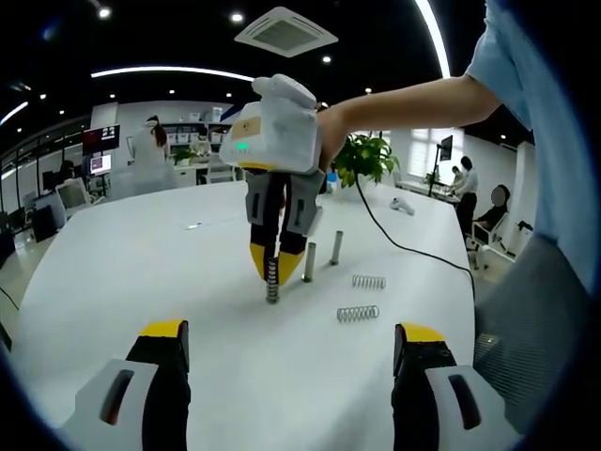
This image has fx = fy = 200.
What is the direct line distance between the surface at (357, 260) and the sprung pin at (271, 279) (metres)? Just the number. 0.193
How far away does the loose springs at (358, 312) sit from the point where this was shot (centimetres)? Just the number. 22.6
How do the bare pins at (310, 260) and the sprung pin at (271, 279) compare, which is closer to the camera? sprung pin
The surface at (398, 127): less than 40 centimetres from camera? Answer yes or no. yes
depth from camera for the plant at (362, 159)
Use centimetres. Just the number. 73.5
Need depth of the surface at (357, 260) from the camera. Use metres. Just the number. 0.353
